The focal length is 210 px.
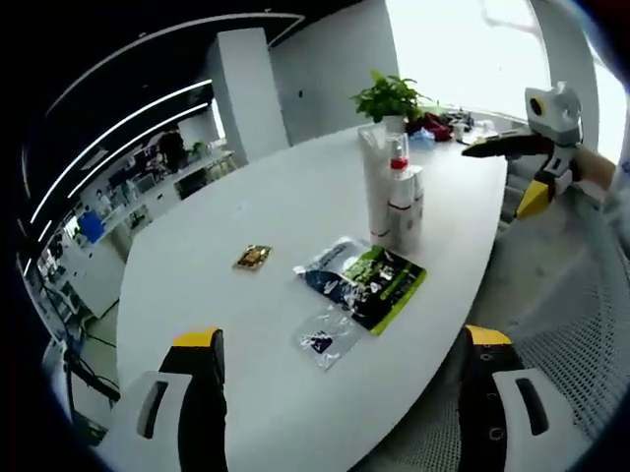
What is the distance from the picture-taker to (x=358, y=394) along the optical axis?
0.535 ft

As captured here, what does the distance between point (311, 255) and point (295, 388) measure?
0.690 ft

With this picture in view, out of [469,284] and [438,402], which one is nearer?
[438,402]

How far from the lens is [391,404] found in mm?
148

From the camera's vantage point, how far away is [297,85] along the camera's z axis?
253.2cm

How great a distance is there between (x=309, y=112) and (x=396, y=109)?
2.522m

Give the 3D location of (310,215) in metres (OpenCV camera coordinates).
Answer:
(-0.054, -0.057, 0.443)

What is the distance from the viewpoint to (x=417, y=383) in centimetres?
16.0

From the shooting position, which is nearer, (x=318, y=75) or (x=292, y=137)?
(x=318, y=75)

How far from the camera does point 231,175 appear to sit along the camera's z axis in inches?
36.79

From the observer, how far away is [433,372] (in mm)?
164

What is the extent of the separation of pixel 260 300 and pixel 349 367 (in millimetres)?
160

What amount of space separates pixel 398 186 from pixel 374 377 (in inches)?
8.63

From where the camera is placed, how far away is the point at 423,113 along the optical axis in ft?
2.744

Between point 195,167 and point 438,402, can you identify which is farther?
point 195,167

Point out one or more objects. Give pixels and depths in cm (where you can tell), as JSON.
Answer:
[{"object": "clear little bag", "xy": [324, 340]}, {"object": "white worktop", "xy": [245, 236], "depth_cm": 42.8}, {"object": "green-and-black packet", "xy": [379, 280], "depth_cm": 26.9}, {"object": "potted plant", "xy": [389, 96], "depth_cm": 81.3}, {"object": "gold wrapper", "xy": [253, 258], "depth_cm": 36.1}, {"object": "blue-and-white sachet", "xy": [325, 266], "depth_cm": 31.0}]

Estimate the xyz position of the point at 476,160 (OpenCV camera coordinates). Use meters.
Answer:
(0.517, -0.300, 0.594)

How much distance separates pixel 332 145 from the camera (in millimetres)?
997
